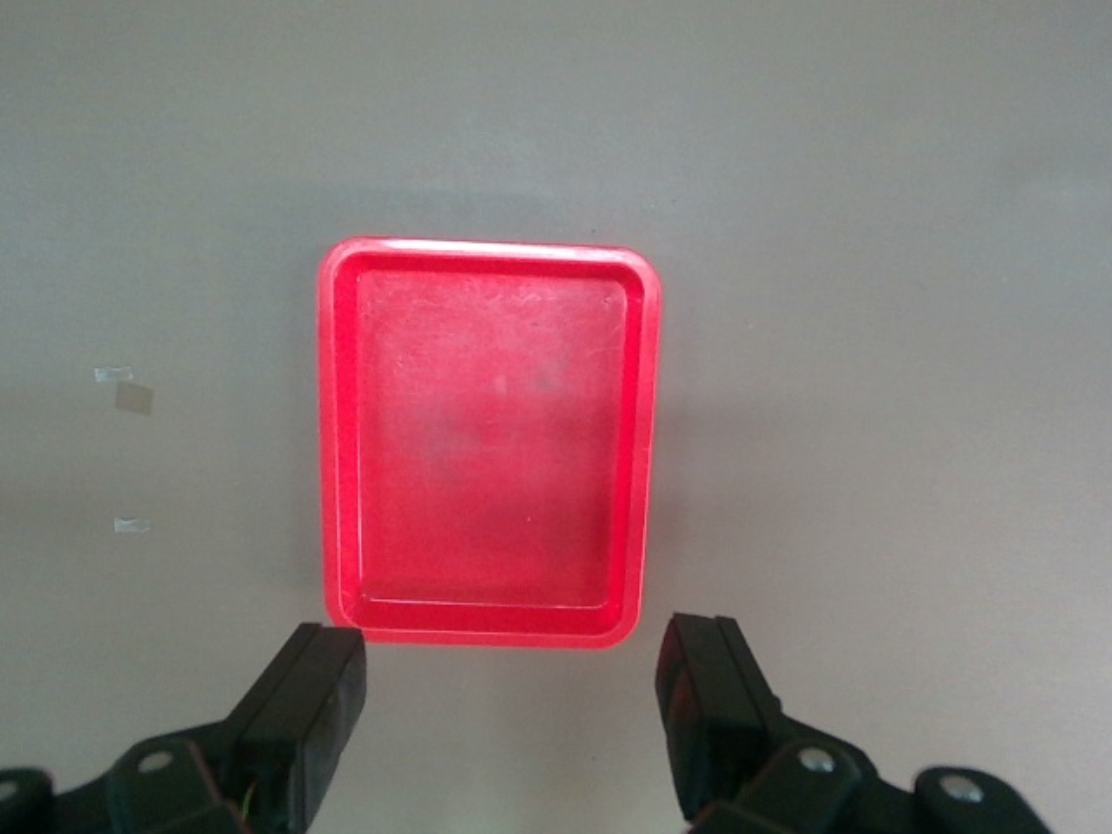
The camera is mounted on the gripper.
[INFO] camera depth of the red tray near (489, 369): 55.4 centimetres
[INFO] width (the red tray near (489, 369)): 26.1 centimetres
